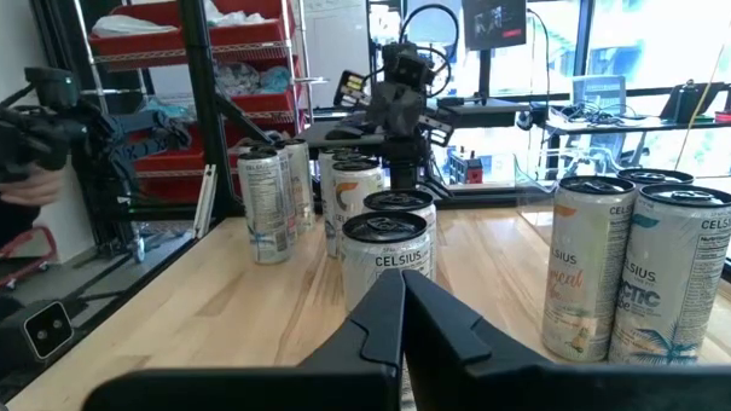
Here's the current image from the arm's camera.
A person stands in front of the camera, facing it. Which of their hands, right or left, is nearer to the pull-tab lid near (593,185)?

left

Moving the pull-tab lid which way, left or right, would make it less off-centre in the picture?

left

